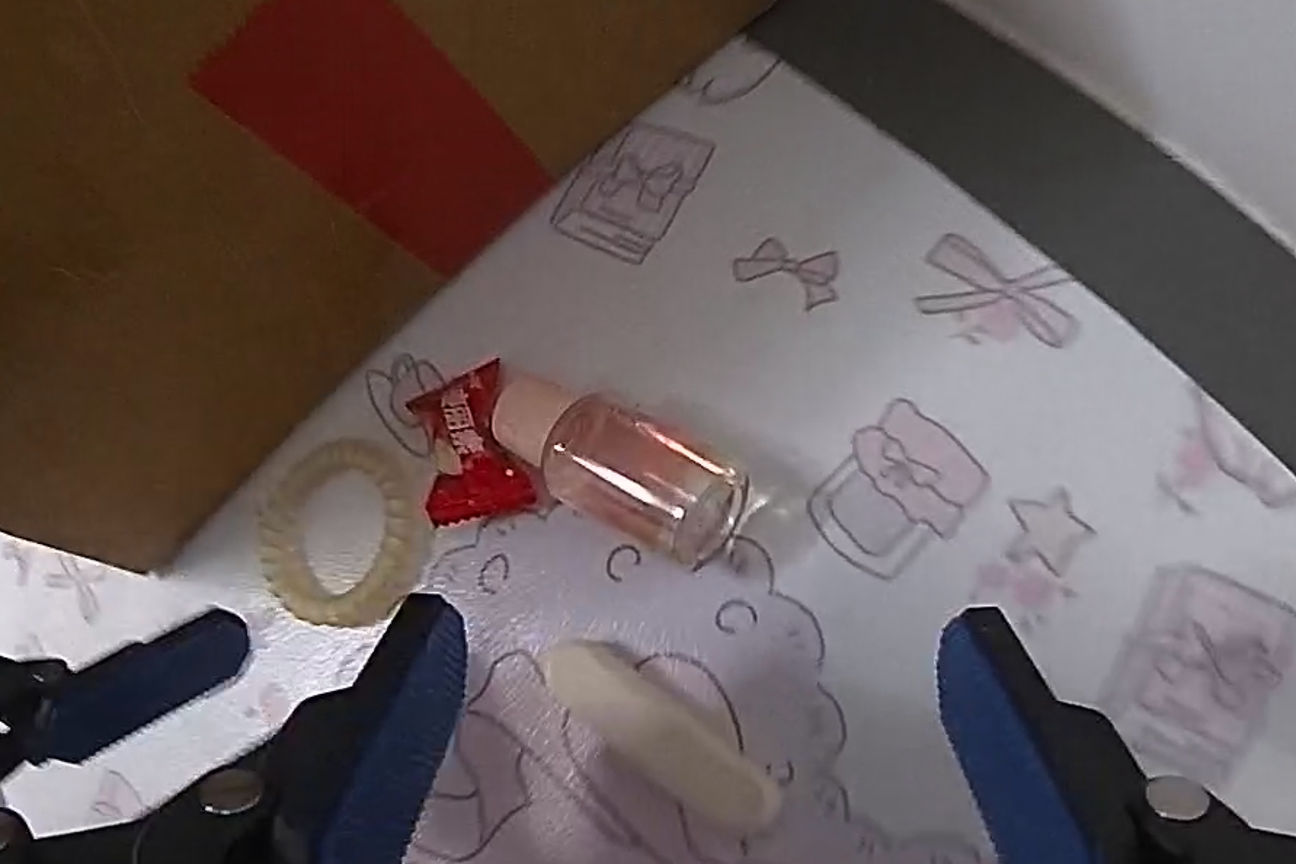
> Counting the red candy wrapper and the grey table edge strip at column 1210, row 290, how many lie further right in the image than the grey table edge strip: one or none?
Options: one | none
none
> In a selfie-style mirrored version of this photo, is the grey table edge strip on the left side?
Options: yes | no
yes
